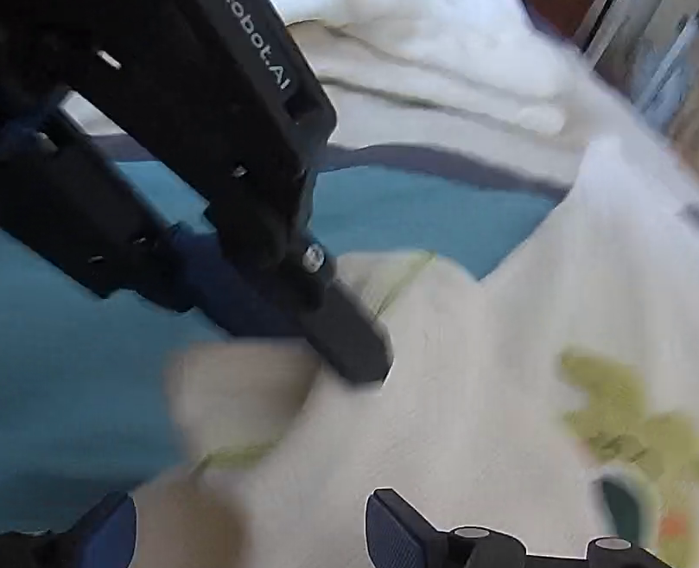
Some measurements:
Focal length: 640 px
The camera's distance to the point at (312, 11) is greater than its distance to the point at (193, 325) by 5.3 inches.
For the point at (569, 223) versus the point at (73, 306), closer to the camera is the point at (73, 306).
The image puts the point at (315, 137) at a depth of 5.4 inches.
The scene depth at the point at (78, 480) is 7.0 inches.
